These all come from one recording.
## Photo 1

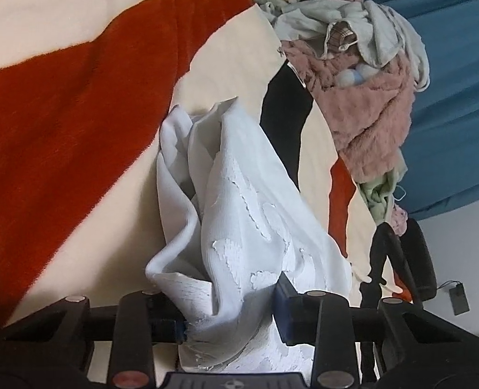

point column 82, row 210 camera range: 15.1cm.
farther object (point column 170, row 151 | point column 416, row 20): Point column 416, row 20.
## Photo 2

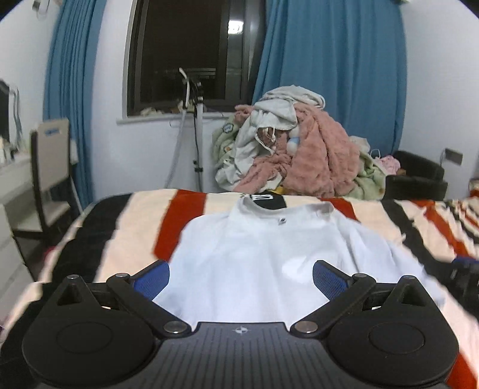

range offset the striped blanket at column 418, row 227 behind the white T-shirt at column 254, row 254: 13.1cm.
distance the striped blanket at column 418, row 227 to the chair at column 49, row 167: 152.5cm.
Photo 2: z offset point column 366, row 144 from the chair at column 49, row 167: 65.2cm.
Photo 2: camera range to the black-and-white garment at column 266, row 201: 55.1cm.
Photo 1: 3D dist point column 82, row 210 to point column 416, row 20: 168.4cm.
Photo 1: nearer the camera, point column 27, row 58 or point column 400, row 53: Point column 27, row 58.
